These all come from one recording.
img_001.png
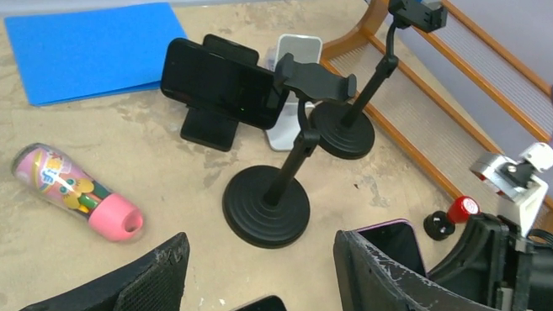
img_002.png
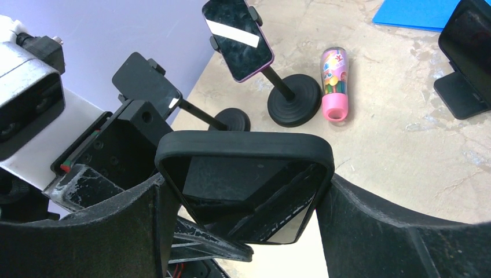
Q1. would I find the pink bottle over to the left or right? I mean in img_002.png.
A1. right

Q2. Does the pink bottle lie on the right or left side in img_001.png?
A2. left

